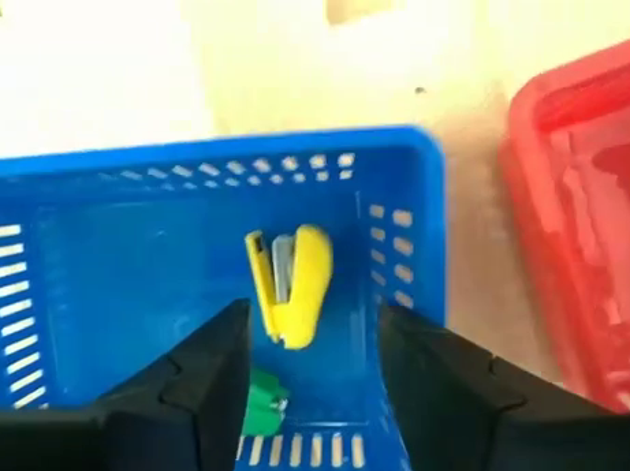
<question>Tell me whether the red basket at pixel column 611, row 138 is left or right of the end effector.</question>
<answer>The red basket at pixel column 611, row 138? right.</answer>
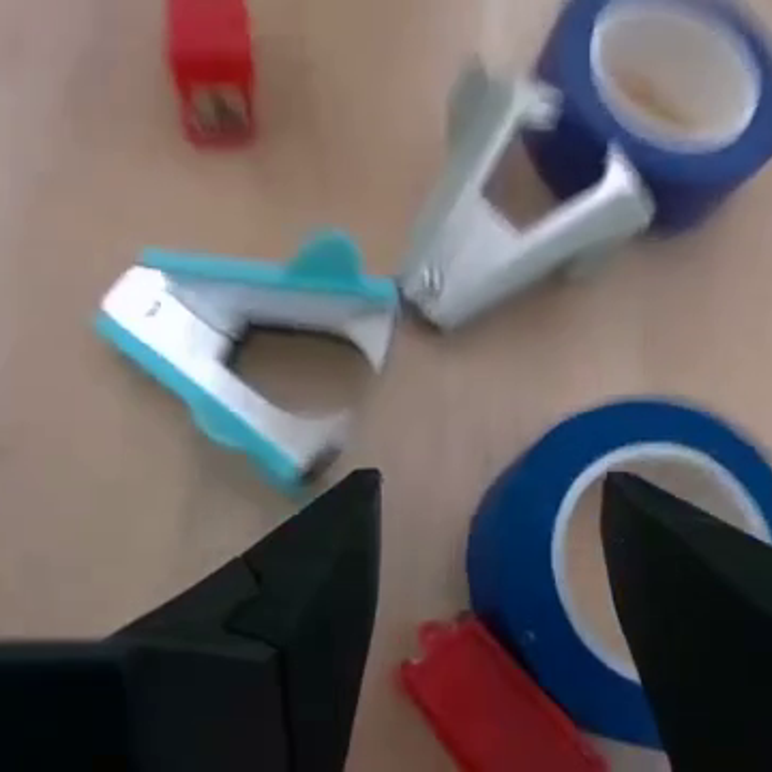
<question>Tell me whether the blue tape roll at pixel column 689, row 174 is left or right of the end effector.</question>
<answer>The blue tape roll at pixel column 689, row 174? right.</answer>
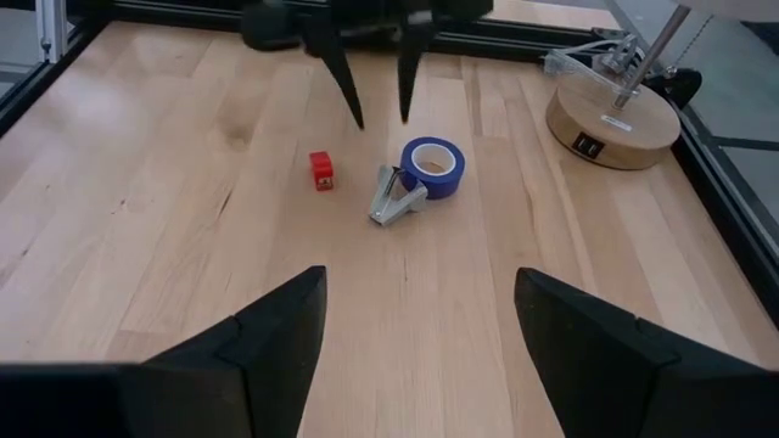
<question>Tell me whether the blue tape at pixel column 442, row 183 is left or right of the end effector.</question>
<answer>The blue tape at pixel column 442, row 183? right.</answer>
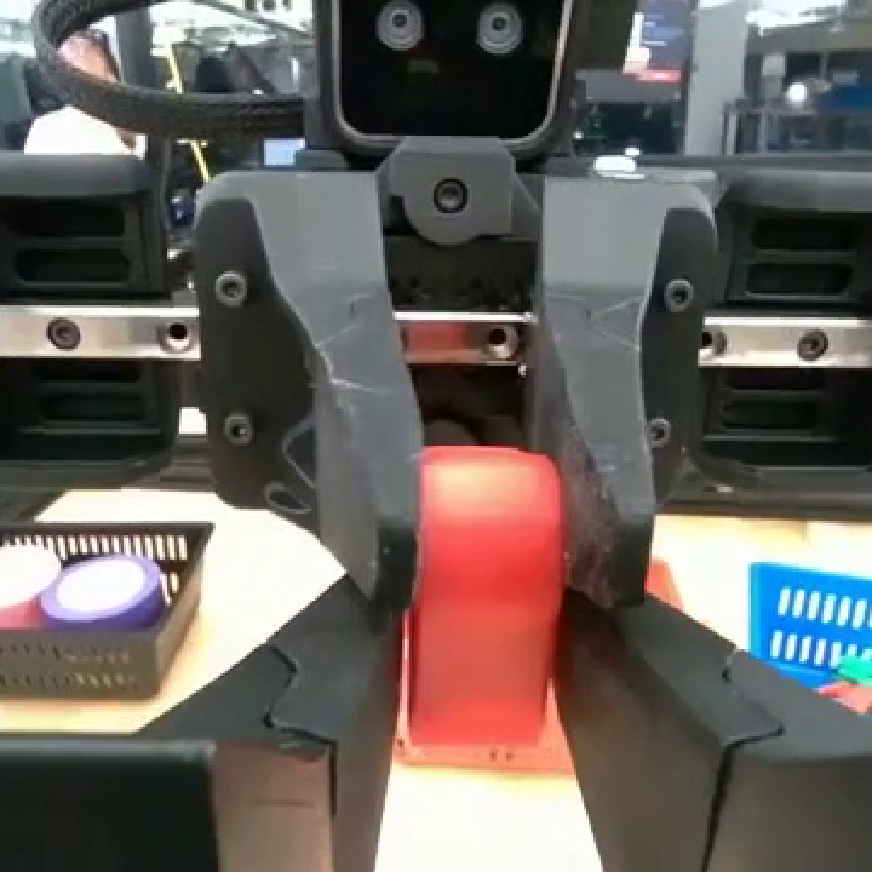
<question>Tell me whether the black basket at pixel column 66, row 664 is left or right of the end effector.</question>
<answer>The black basket at pixel column 66, row 664? left.</answer>
